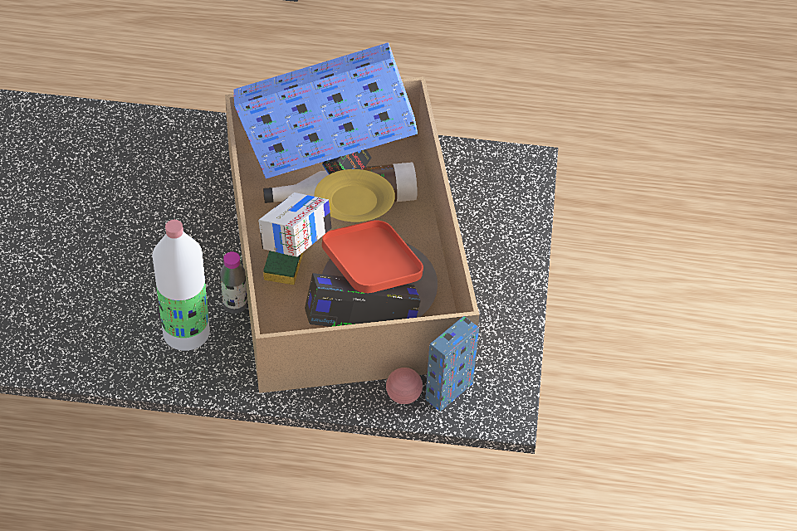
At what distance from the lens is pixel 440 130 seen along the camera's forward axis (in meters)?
4.439

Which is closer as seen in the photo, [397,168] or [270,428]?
[397,168]

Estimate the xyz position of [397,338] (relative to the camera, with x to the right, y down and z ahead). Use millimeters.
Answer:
(-2, 130, 3023)

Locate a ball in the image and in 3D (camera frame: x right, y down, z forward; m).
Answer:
[404,386], at (0.011, 0.218, 3.037)

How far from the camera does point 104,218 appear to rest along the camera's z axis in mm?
3338

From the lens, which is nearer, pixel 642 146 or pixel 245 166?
pixel 245 166

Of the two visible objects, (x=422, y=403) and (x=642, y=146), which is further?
(x=642, y=146)

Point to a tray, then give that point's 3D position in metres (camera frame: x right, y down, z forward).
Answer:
[372,256], at (-0.049, -0.016, 3.156)

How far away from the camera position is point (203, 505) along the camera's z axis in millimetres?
3715

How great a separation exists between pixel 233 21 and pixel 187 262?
1839 mm

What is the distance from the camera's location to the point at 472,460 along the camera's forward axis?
3.808m

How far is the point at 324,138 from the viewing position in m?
3.232

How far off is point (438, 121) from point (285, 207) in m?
1.389

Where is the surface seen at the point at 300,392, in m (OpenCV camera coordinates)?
(-0.181, 0.233, 3.095)

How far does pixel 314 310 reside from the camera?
3068 mm

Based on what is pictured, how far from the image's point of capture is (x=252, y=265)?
3271 millimetres

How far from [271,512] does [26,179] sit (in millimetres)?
915

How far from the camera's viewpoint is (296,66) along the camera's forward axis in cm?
457.0

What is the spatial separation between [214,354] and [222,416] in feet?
0.418
